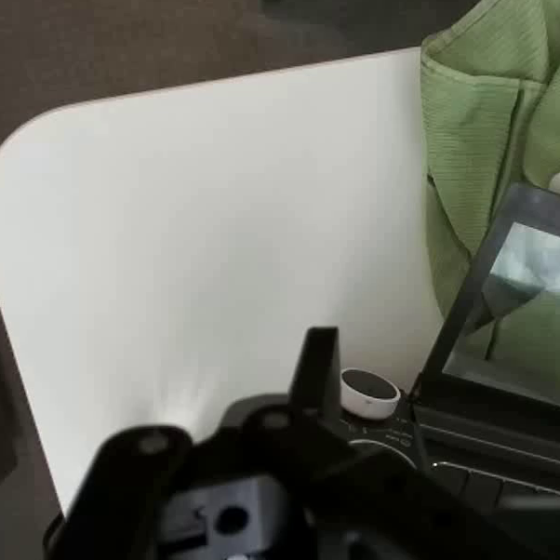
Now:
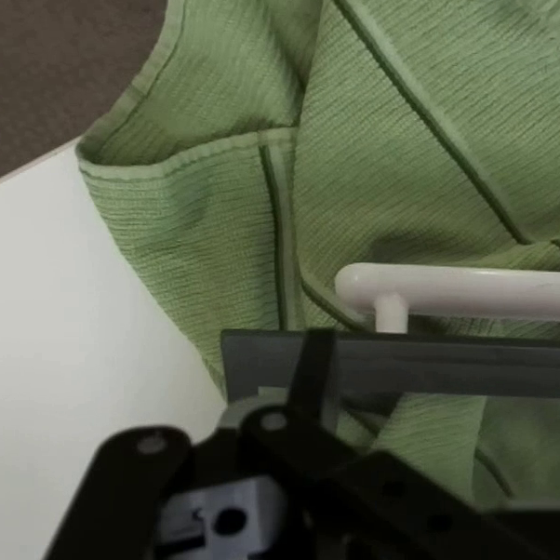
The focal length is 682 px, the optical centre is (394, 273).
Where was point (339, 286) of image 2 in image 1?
[554, 182]
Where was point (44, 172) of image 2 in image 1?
[365, 66]
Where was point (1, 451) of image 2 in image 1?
[252, 252]
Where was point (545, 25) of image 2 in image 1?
out of view
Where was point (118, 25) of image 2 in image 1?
[205, 1]
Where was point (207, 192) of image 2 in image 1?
[480, 106]
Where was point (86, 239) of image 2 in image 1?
[373, 118]
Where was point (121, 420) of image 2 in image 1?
[346, 251]
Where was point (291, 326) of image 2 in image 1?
[497, 208]
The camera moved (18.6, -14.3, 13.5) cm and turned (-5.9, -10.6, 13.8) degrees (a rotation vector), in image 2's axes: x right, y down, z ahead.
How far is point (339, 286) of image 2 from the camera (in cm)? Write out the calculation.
In image 1: (554, 182)
Lens distortion: small
Corrected for the turn = (554, 182) rotated by (5.9, 10.6, -13.8) degrees = (661, 47)
Parallax in x = 661 − 339 = 322 px
Pixels from centre = 661 − 394 = 267 px
Depth = (focal length × move right − pixels from centre × move ahead) / parallax = (682 × 18.6 − 267 × 13.5) / 322 = (12685.2 − 3604.5) / 322 = 9080.7 / 322 = 28.2 cm
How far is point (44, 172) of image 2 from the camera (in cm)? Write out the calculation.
In image 1: (365, 66)
Lens distortion: small
Corrected for the turn = (365, 66) rotated by (5.9, 10.6, -13.8) degrees = (432, -15)
Parallax in x = 432 − 44 = 388 px
Pixels from centre = 432 − 394 = 38 px
Depth = (focal length × move right − pixels from centre × move ahead) / parallax = (682 × 18.6 − 38 × 13.5) / 388 = (12685.2 − 513) / 388 = 12172.2 / 388 = 31.4 cm
